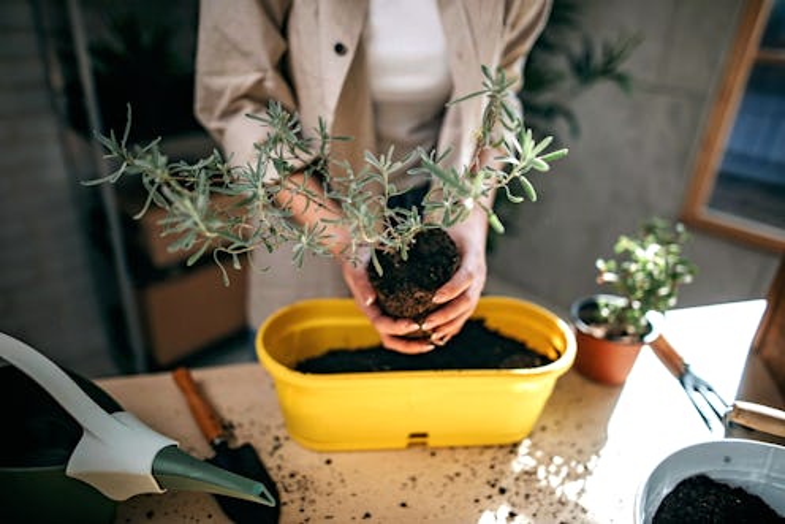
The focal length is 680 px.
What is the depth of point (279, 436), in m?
0.76
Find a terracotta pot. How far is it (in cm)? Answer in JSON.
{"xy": [603, 349], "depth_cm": 82.1}
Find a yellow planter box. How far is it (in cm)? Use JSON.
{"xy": [409, 391], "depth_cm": 70.4}
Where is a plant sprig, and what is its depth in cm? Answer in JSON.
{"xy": [361, 197], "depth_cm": 61.2}
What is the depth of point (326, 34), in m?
0.81
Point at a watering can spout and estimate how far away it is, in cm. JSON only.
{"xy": [204, 477], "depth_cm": 59.1}
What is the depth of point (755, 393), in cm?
78.5
